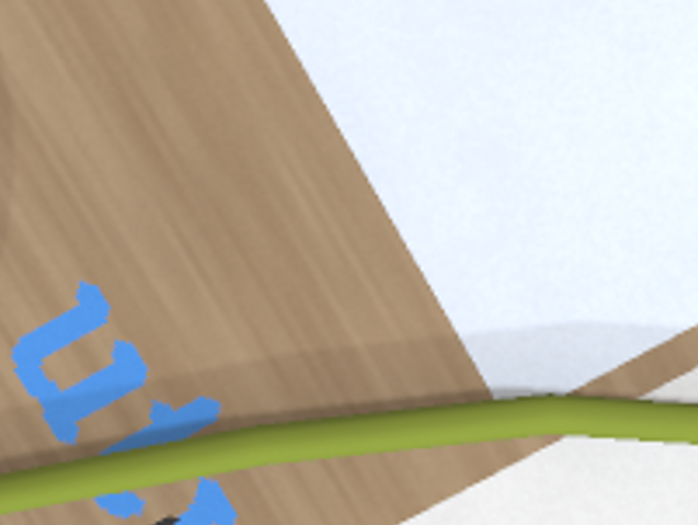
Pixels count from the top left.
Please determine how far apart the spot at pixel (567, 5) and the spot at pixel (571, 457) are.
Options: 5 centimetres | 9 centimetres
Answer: 5 centimetres
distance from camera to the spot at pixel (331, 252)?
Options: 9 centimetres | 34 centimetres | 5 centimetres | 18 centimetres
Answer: 18 centimetres
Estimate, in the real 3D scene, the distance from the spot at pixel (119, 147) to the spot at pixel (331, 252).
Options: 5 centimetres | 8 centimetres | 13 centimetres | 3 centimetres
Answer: 3 centimetres
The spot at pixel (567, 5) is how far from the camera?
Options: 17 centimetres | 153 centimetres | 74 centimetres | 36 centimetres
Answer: 17 centimetres
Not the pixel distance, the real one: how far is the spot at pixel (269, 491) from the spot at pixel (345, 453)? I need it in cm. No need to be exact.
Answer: 1 centimetre.
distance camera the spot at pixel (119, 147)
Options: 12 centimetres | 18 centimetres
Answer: 18 centimetres
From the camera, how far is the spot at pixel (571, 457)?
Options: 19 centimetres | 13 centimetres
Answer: 19 centimetres
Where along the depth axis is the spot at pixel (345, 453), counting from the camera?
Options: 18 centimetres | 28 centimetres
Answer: 18 centimetres
